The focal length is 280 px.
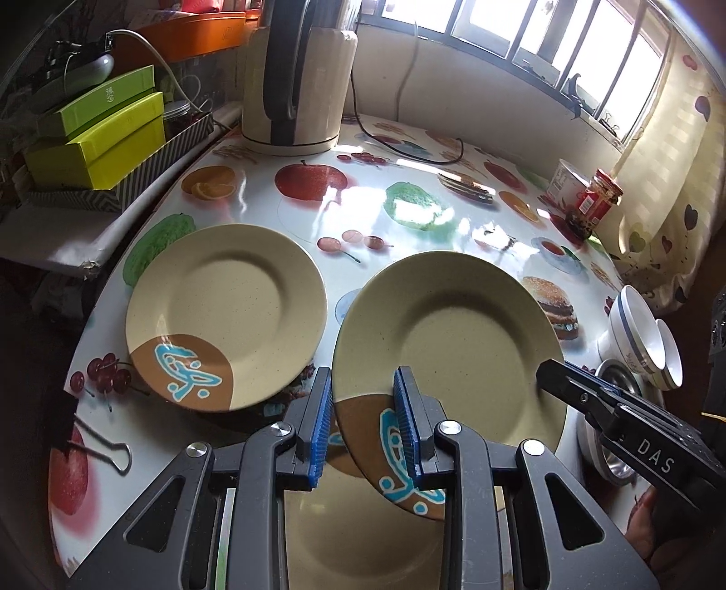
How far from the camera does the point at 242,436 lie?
0.470ft

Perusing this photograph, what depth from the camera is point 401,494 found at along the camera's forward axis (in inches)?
3.74

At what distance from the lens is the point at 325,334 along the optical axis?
192 millimetres

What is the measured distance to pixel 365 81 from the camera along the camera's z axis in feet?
1.394

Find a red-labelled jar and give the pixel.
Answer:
[598,199]

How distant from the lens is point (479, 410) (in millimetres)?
136

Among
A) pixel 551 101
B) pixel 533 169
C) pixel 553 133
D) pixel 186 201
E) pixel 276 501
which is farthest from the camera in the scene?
pixel 533 169

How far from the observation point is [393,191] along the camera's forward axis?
307 millimetres

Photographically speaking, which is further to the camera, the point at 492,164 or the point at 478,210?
the point at 492,164

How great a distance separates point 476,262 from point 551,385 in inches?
3.60

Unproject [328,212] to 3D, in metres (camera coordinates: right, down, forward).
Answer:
(-0.032, -0.091, 0.263)

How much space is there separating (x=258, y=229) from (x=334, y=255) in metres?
0.067

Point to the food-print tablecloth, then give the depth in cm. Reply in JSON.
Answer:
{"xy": [363, 213], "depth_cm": 27.2}

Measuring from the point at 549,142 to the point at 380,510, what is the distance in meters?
0.743

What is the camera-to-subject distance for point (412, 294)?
148mm

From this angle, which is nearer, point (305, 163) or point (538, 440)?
point (538, 440)

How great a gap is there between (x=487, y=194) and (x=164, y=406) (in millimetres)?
456

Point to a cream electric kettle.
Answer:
[297, 77]

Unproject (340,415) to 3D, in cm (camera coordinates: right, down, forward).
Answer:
(-0.9, 4.5, 10.8)

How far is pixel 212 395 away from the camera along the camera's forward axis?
13.7 cm
